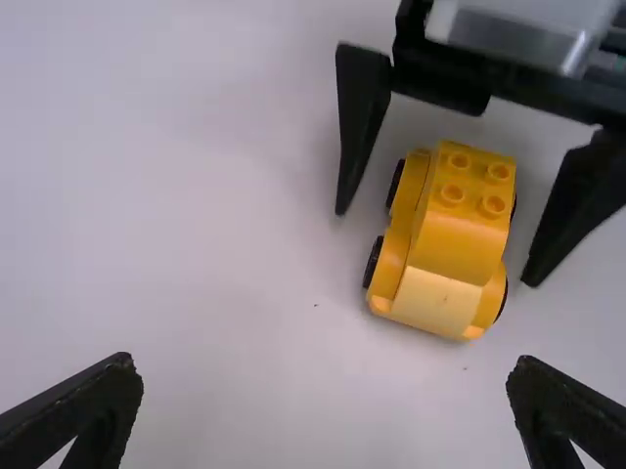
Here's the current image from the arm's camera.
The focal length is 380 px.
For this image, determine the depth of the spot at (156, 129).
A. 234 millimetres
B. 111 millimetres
A
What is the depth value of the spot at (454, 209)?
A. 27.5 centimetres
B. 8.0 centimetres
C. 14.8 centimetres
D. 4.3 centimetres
C
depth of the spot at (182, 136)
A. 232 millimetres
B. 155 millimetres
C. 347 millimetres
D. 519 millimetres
A
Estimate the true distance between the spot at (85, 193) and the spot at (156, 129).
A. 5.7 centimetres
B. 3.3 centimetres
A
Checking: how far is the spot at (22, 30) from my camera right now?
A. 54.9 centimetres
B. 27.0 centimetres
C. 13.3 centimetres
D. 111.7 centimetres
B
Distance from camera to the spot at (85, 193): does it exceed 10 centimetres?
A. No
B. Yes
B
